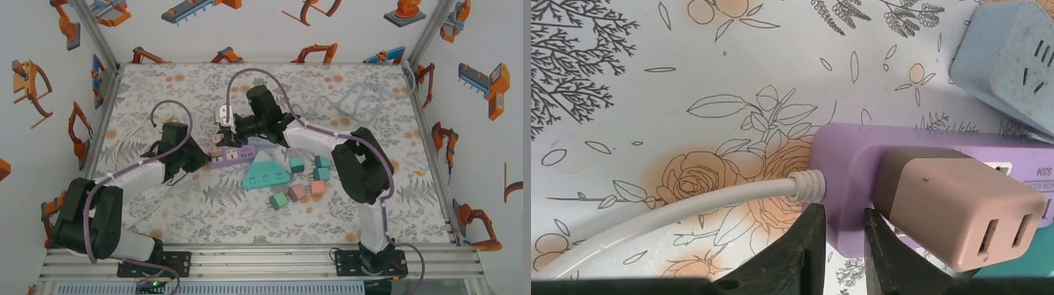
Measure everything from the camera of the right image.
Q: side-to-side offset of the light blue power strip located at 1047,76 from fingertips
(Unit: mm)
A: The side offset from the fingertips to the light blue power strip located at 1047,76 works out to 101 millimeters right.
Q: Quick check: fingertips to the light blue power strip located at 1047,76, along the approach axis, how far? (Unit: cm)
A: Projected onto the approach axis, the distance from the fingertips to the light blue power strip located at 1047,76 comes to 7.4 centimeters.
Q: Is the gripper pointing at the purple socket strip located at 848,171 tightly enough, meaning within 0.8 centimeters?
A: nope
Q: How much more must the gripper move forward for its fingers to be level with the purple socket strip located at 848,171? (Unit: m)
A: Projected onto the approach axis, the distance from the fingertips to the purple socket strip located at 848,171 comes to 0.005 meters.
